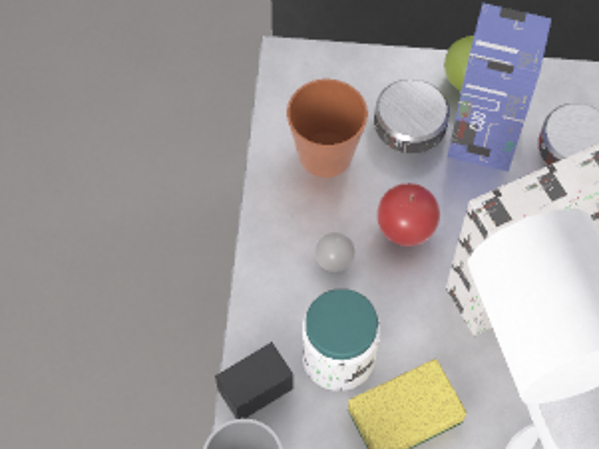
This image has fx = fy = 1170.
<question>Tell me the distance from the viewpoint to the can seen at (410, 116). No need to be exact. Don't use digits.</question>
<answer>one hundred thirty-two centimetres</answer>
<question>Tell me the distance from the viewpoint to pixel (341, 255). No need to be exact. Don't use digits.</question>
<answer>one hundred twenty-four centimetres</answer>
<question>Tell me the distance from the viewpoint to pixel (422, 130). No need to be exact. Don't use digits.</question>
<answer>one hundred thirty-one centimetres</answer>
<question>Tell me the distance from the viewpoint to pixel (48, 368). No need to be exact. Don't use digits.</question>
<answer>one hundred ninety-five centimetres</answer>
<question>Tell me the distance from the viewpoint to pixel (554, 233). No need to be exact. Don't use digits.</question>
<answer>sixty-seven centimetres</answer>
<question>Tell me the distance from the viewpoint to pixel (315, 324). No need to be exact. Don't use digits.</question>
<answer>one hundred thirteen centimetres</answer>
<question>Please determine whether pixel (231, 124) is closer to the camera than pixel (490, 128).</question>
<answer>no</answer>
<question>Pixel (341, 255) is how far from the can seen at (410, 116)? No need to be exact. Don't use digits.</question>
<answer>nineteen centimetres</answer>
